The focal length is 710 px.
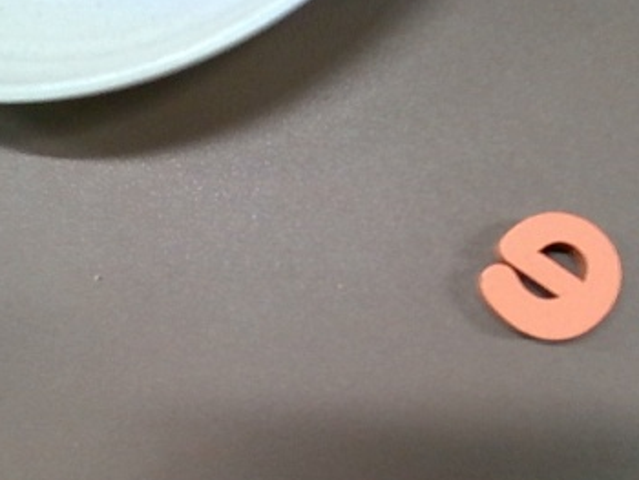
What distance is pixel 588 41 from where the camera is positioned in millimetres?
158

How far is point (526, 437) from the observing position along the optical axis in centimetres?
15.1

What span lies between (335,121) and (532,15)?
1.86 inches

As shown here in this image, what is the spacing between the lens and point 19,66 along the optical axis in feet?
0.49

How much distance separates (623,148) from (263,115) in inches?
3.03

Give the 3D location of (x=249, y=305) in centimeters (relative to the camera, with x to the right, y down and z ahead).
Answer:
(-1.6, 1.5, 15.7)

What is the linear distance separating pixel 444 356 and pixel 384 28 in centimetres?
7.3

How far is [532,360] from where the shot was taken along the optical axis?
0.499ft

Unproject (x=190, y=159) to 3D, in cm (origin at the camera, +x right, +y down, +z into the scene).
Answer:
(-2.9, -1.8, 16.1)

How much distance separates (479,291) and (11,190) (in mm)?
109

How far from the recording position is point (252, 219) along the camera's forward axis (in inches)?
6.25

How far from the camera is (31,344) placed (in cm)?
15.9

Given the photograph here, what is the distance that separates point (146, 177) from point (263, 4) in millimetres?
49

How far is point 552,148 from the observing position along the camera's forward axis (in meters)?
0.16

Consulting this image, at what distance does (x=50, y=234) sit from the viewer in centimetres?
16.1

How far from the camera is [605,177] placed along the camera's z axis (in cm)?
15.5

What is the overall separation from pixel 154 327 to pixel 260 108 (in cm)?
5.5

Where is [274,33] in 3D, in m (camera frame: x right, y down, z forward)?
(-0.010, -0.046, 0.163)
